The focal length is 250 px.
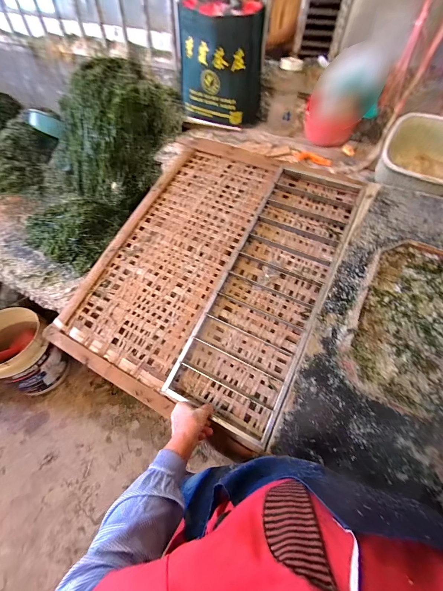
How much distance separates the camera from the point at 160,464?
39.5 cm

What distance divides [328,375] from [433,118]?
80.4 cm

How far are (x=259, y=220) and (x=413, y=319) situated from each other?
0.444m

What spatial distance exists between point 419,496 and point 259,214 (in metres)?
0.698

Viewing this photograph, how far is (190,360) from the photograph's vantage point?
0.614 m

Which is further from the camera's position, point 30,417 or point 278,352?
point 30,417

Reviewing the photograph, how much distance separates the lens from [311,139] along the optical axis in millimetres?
960

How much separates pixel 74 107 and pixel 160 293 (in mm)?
924

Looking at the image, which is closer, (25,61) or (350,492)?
(350,492)

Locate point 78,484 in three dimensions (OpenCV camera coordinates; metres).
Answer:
(-0.621, 0.822, 1.105)

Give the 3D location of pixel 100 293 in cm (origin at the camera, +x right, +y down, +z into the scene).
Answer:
(-33.9, -0.7, 71.2)

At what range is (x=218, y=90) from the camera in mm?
868

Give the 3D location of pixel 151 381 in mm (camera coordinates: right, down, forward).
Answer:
(-168, 205, 605)

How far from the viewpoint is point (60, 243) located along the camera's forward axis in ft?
2.903

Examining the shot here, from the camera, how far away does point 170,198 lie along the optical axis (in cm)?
81.5

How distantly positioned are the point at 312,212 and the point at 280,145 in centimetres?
37.7

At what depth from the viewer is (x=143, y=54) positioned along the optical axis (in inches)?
43.41

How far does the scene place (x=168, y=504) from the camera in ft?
1.160

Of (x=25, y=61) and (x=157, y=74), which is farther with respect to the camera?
(x=25, y=61)

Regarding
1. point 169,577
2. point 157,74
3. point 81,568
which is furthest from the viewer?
point 157,74

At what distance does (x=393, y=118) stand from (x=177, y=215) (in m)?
0.739

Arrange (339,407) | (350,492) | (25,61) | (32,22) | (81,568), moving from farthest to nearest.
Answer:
(25,61), (32,22), (339,407), (81,568), (350,492)

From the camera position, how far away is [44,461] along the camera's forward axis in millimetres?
1149
